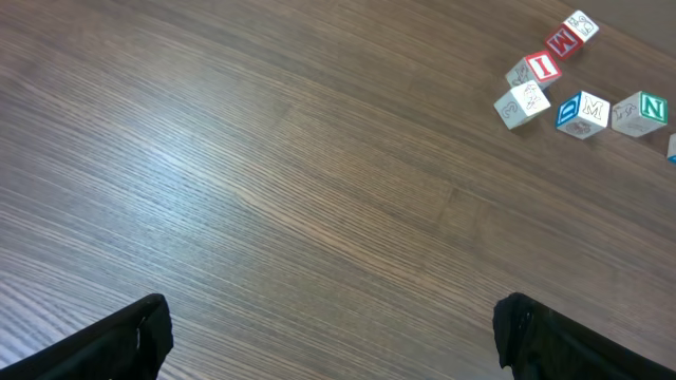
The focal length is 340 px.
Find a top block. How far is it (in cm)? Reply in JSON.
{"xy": [578, 27], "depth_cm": 34.6}
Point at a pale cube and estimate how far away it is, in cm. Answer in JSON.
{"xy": [520, 106], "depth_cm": 31.1}
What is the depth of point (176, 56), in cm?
30.1
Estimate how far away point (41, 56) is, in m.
0.281
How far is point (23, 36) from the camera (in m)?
0.284
